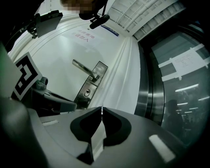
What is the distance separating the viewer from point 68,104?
9.9cm

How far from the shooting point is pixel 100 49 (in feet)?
1.08

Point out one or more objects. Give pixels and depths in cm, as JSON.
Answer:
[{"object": "door handle", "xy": [84, 69], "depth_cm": 18.1}, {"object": "lock", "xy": [87, 92], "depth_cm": 22.2}]

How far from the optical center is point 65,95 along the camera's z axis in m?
0.19

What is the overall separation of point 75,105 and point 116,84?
8.25 inches

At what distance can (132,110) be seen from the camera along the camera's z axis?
0.932 ft

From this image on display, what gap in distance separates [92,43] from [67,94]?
0.39 m

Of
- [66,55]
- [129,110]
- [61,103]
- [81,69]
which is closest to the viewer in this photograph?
[61,103]

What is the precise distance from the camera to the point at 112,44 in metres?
0.42

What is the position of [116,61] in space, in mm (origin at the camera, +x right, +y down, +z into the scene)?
(86, -154, 329)

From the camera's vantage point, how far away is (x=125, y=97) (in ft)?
0.89

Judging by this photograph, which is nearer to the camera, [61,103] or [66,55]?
[61,103]

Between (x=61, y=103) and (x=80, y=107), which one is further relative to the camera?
(x=80, y=107)

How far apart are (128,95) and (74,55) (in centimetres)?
40.9

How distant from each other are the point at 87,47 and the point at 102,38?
0.717 ft

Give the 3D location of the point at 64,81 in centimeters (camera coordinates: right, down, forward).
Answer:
(-18.9, -1.0, 19.8)

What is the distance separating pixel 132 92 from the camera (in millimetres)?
311

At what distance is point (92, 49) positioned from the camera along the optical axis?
0.991ft
